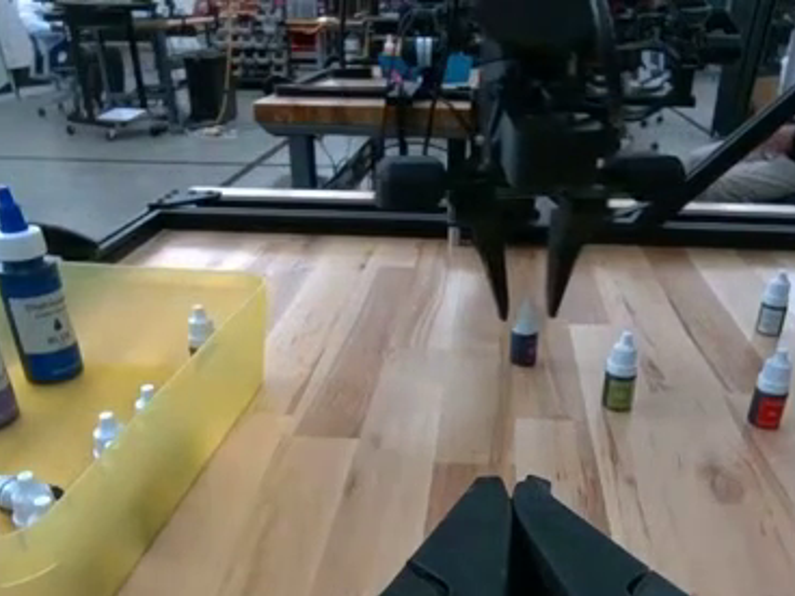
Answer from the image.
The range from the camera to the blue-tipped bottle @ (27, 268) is 41.3cm.
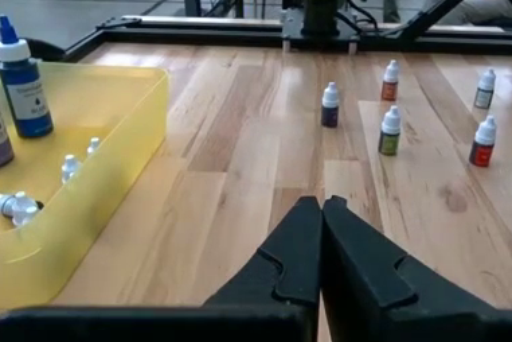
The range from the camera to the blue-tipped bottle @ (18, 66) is 41.2cm.
